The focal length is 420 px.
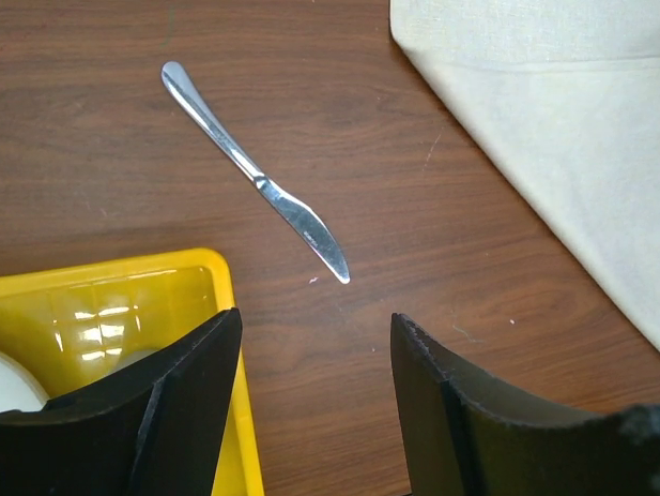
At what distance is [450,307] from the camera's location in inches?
15.81

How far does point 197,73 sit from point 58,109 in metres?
0.103

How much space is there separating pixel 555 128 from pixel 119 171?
1.321 feet

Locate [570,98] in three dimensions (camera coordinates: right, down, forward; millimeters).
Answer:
(242, -151, 413)

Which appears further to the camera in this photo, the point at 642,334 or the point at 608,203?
the point at 642,334

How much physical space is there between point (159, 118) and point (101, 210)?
8.3cm

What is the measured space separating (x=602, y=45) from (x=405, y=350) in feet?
1.506

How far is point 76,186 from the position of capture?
312 mm

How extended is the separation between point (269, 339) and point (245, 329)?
22 mm

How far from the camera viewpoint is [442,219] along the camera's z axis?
1.281ft

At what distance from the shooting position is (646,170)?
0.446 m

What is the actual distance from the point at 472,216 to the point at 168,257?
0.275m

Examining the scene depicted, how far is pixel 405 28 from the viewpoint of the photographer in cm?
36.3

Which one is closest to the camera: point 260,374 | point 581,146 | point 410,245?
point 260,374

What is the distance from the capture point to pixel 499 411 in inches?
2.64

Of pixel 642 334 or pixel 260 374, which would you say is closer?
pixel 260 374

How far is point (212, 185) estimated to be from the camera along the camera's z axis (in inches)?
13.26

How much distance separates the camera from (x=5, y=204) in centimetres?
30.2

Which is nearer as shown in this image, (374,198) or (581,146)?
(374,198)

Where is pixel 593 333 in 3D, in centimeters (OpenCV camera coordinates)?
(29.1, 9.5, 45.0)

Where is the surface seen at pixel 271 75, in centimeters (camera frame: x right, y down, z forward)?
(-4.8, -14.0, 34.0)

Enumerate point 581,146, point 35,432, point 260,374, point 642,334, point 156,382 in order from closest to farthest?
point 35,432 < point 156,382 < point 260,374 < point 581,146 < point 642,334

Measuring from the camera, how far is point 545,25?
1.306 ft
